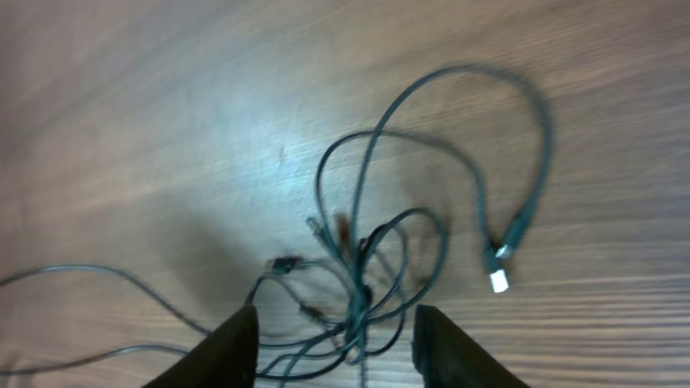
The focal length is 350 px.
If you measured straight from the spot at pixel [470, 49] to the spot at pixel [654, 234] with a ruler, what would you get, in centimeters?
16 centimeters.
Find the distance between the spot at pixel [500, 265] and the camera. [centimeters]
24 centimeters.
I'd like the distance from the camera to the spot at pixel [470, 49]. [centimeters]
24 centimeters.
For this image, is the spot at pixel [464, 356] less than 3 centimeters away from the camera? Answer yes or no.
No.
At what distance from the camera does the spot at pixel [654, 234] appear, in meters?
0.20 meters.
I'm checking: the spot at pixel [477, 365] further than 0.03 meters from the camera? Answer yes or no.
Yes.
